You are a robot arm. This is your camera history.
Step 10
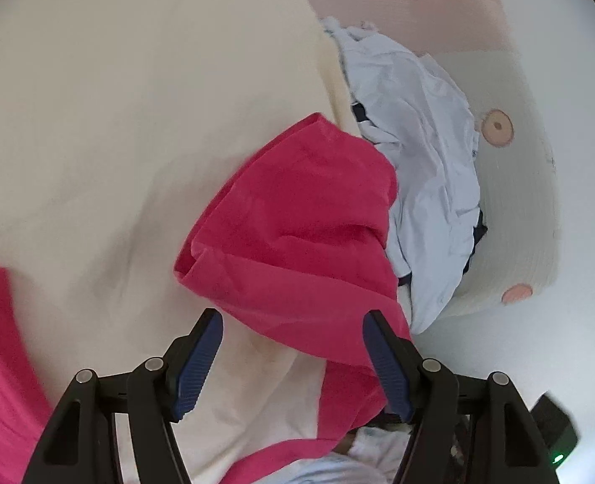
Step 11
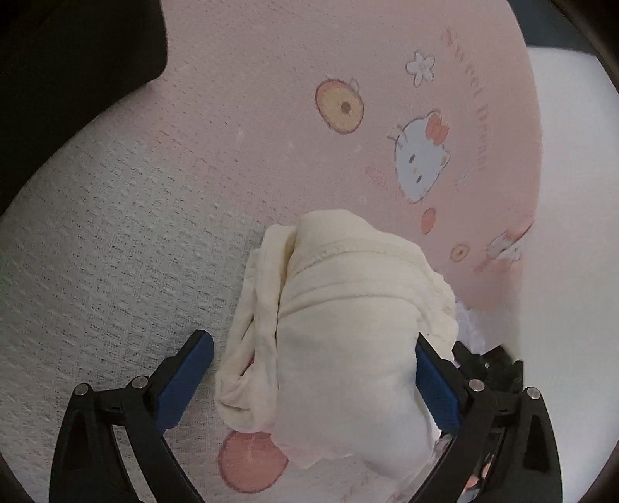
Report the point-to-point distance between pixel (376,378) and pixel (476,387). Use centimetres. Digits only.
4.3

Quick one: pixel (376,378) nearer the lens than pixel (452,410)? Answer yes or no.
no

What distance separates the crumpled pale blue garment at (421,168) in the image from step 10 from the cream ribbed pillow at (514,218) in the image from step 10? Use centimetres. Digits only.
23.1

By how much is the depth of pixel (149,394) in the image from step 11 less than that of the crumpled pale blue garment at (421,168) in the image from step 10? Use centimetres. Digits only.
20.9

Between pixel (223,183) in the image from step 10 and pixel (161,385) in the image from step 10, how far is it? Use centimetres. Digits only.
12.1

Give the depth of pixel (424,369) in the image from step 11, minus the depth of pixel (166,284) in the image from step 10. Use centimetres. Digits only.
-4.3

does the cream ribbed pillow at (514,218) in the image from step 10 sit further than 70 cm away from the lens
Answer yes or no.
no

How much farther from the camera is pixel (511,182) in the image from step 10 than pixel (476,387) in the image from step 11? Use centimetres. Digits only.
23.3

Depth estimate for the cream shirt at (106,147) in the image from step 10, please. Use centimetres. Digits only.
10.6

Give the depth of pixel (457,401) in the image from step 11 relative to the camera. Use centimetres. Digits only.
5.9

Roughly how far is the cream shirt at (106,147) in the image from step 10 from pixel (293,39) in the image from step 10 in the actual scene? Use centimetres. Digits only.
19.2

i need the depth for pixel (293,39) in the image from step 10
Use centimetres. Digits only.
19.0

